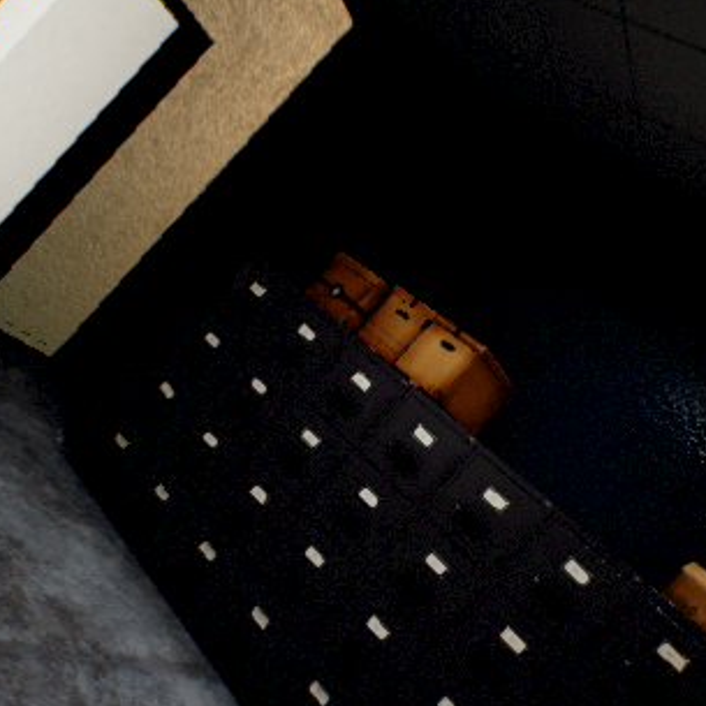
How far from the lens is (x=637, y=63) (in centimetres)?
317

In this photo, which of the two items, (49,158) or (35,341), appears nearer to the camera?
(35,341)

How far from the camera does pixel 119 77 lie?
6.18m

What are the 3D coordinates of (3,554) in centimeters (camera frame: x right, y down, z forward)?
(-113, 68, 245)

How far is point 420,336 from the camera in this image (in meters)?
3.13

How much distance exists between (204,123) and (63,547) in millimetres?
3018

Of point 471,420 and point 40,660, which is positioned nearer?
point 40,660

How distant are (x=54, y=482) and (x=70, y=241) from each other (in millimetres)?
1975

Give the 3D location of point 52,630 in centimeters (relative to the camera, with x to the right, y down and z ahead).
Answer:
(-91, 86, 225)

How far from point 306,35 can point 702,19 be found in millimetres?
2921

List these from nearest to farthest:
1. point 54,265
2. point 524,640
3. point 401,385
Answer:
point 524,640 < point 401,385 < point 54,265

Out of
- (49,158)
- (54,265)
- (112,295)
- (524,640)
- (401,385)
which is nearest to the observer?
(524,640)

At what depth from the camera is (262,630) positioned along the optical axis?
9.08ft

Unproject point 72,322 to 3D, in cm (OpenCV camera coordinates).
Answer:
(-179, -14, 508)

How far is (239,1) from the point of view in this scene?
4.70m

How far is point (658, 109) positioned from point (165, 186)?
3022 mm

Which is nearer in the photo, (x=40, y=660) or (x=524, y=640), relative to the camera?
(x=40, y=660)

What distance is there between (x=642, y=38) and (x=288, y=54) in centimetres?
261

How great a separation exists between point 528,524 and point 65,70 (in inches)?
225

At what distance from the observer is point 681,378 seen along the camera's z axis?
3180mm

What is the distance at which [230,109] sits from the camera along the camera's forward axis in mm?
5004

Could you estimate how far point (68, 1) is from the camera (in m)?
7.02

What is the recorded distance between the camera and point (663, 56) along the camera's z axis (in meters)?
3.01
